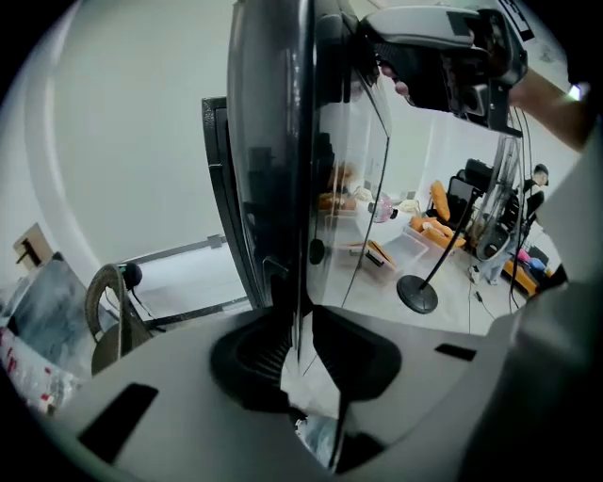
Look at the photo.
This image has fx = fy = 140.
Looking through the camera, point (403, 189) is about 149 cm away.
Looking through the camera, point (424, 214) is about 156 cm away.
Looking through the camera, point (410, 143) is about 114 cm away.
